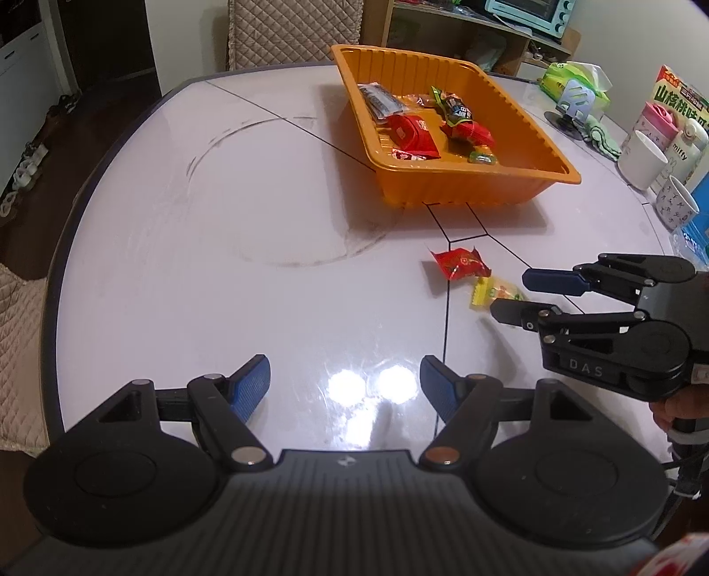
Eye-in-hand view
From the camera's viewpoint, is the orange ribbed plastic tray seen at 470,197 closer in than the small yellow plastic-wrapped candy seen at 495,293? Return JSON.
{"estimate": false}

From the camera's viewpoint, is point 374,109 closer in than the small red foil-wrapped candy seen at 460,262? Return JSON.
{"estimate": false}

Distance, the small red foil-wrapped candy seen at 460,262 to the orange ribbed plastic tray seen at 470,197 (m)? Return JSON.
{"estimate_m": 0.089}

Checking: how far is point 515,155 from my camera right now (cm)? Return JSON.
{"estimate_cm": 32.5}

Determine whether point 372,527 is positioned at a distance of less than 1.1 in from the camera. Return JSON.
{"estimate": false}

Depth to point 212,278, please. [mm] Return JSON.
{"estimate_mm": 231}

